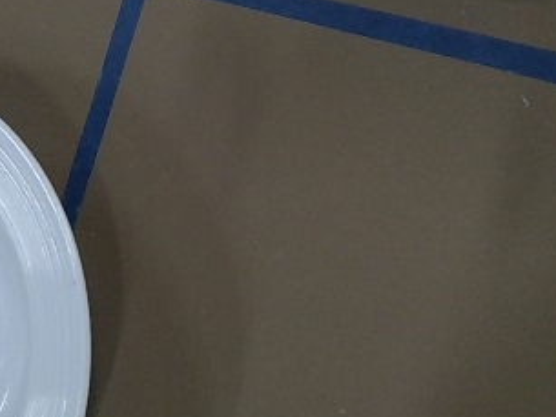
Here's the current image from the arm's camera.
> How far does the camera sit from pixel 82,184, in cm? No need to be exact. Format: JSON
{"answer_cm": 34}
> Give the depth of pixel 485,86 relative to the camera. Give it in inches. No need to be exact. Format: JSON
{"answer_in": 11}
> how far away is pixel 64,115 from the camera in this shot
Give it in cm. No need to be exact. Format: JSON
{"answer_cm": 35}
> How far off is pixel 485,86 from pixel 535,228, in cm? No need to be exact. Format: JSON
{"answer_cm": 5}
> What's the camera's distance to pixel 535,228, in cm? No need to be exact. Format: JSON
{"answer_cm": 28}
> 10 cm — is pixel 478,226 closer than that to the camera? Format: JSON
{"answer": false}
